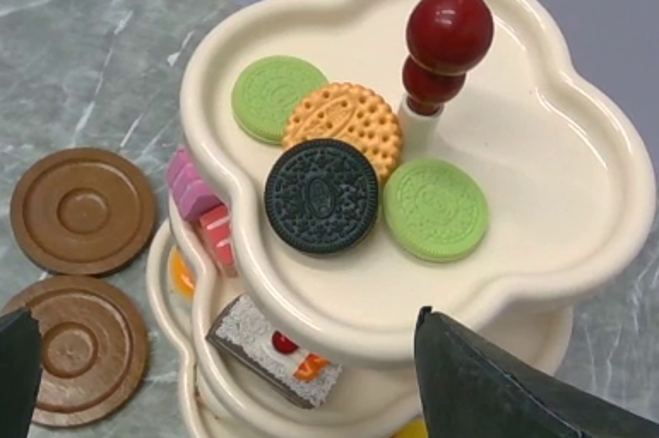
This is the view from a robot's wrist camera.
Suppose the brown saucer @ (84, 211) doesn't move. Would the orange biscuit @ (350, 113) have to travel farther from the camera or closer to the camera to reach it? farther
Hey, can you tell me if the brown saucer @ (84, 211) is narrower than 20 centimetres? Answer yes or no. yes
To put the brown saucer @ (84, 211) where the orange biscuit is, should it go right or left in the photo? right
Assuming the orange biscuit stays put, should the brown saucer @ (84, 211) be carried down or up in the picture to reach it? up
